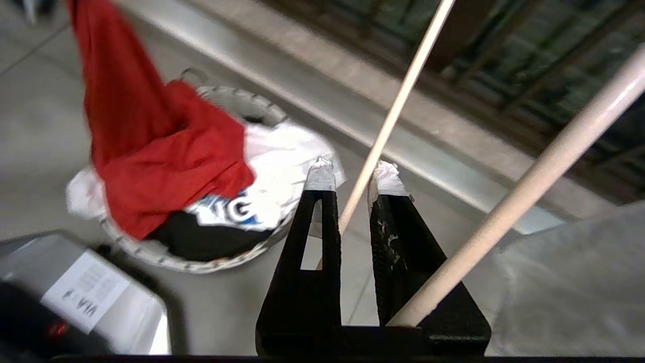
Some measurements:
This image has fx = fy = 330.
(1) How far off is point (90, 35) from whoever took this picture in centimetres? Number only.
Solution: 36.1
(2) Determine the distance from point (277, 29) to point (37, 101). Answer in centimetres. Number only.
Solution: 74.5
(3) Between point (51, 73) and point (90, 35), how far is it in centimetres? Number only.
Solution: 86.9
(4) How far does point (277, 29) lie from the point of view of this shot in centimetres? Number only.
Solution: 83.3
(5) Which is closer to the camera if you compare point (37, 101) and point (105, 303)?
Solution: point (105, 303)
(6) What is the distance between the camera and point (360, 35) in centimetres? Number only.
Solution: 80.4
